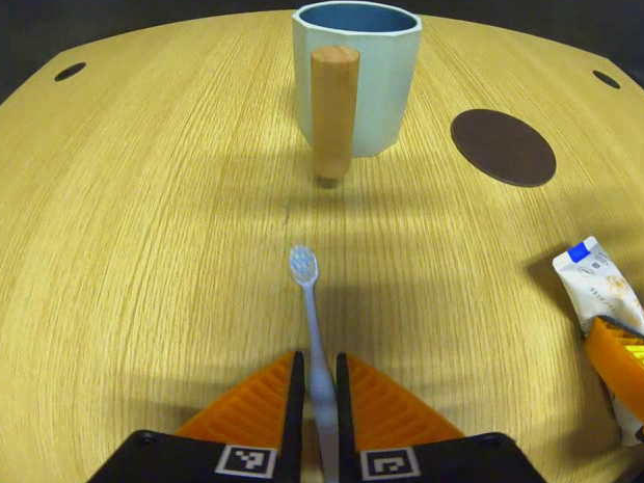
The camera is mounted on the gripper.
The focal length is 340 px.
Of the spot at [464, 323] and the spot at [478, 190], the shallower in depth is the spot at [464, 323].
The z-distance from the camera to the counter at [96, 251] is 19.6 cm.
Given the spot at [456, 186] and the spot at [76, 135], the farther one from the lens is the spot at [76, 135].
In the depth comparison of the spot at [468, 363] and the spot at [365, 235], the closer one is the spot at [468, 363].
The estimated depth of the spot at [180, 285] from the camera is 18.5 cm.
